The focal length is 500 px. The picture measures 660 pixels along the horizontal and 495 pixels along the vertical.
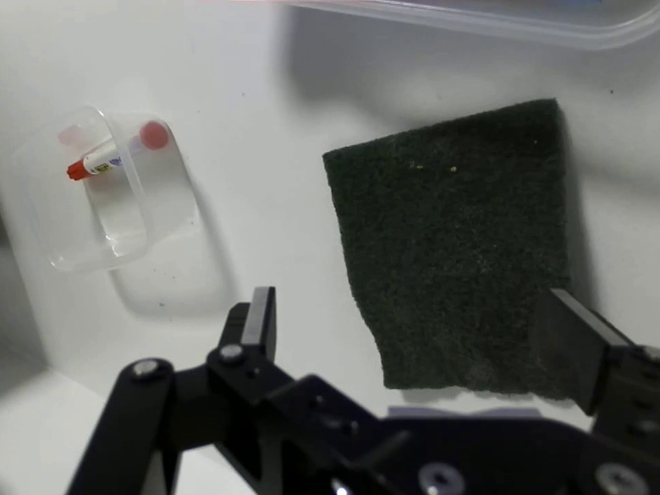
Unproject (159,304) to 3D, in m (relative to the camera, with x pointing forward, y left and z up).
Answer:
(0.446, 0.153, -0.051)

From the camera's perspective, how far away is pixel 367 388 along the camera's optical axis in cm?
33.5

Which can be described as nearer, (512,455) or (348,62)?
(512,455)

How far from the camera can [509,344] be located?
0.825 ft

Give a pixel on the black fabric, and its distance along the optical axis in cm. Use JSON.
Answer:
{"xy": [454, 234], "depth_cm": 24.7}

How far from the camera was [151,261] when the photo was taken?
16.93 inches

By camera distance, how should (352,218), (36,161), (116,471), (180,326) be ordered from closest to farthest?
(116,471), (352,218), (180,326), (36,161)

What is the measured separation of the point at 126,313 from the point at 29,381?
0.858ft

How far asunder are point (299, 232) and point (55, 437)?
0.41 metres

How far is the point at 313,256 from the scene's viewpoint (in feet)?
1.06

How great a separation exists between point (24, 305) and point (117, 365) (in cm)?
19.7

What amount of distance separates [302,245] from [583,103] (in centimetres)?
17.7

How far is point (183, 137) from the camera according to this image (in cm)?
35.4

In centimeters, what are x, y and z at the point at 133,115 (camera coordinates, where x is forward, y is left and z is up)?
(36.0, 14.2, 9.5)

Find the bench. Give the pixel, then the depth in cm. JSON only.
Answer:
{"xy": [235, 97], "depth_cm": 31.5}

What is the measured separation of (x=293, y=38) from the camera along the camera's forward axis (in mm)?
276

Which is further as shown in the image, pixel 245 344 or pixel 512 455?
pixel 245 344

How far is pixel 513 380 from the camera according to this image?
264 mm

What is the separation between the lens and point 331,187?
11.16 inches
